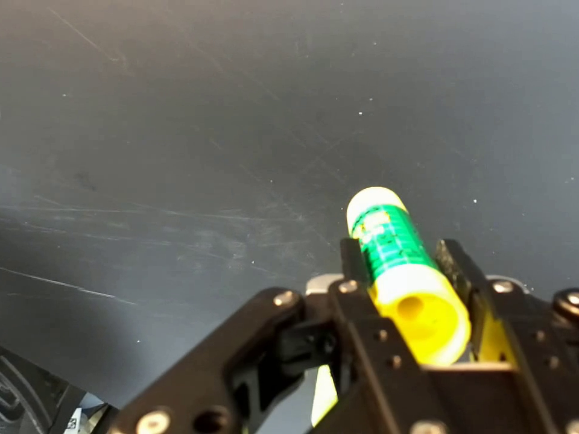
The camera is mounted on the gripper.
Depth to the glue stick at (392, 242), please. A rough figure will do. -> ~0.16 m.
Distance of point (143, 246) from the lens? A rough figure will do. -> ~0.44 m.
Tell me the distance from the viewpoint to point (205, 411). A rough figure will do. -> ~0.08 m.
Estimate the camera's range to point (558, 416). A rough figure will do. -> ~0.07 m.
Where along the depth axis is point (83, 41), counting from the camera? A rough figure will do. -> ~0.35 m.
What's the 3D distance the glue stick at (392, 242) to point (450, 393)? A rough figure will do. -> ~0.08 m.
